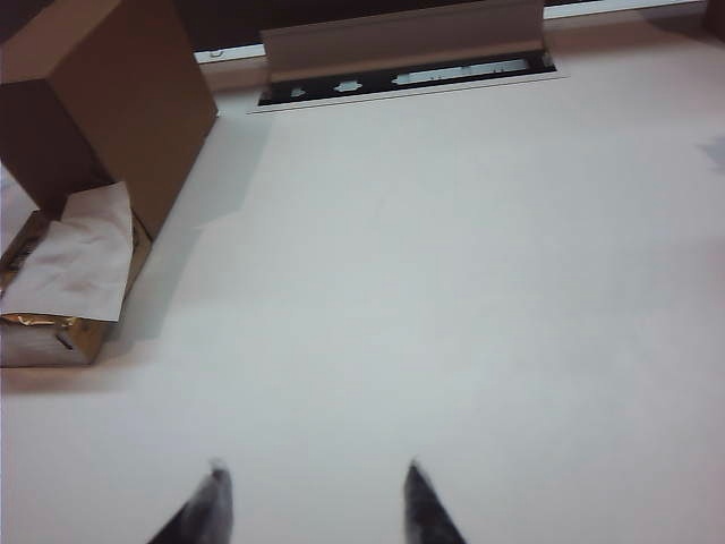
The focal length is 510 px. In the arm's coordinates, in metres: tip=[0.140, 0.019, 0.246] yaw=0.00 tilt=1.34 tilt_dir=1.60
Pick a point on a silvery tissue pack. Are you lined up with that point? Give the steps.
Silvery tissue pack: pixel (61, 283)
Where the gripper would land if lowered straight down: below the image
Gap right in the image: about -0.265 m
Gap up in the image: about 0.236 m
Image right, in the arm's axes = (cos(yaw), sin(yaw)) = (cos(0.00), sin(0.00)) = (1.000, 0.000)
Image up, in the arm's axes = (-sin(yaw), cos(yaw)) = (0.000, 1.000)
Move = gap right * image right + gap up * image up = -0.265 * (1.000, 0.000) + 0.236 * (0.000, 1.000) = (-0.265, 0.236) m
New position = tip + move = (0.140, 0.019) + (-0.265, 0.236) = (-0.125, 0.255) m
Length of the move = sqrt((-0.265)^2 + 0.236^2) = 0.355 m
Lined up (within 0.02 m)? 0.355 >= 0.02, so no
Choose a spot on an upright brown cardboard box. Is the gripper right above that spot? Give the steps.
Upright brown cardboard box: pixel (96, 96)
Where the gripper would land if lowered straight down: below the image
Gap right in the image: about -0.243 m
Gap up in the image: about 0.369 m
Image right, in the arm's axes = (cos(yaw), sin(yaw)) = (cos(0.00), sin(0.00)) = (1.000, 0.000)
Image up, in the arm's axes = (-sin(yaw), cos(yaw)) = (0.000, 1.000)
Move = gap right * image right + gap up * image up = -0.243 * (1.000, 0.000) + 0.369 * (0.000, 1.000) = (-0.243, 0.369) m
New position = tip + move = (0.140, 0.019) + (-0.243, 0.369) = (-0.103, 0.388) m
Length of the move = sqrt((-0.243)^2 + 0.369^2) = 0.442 m
Lined up (within 0.02 m)? 0.442 >= 0.02, so no
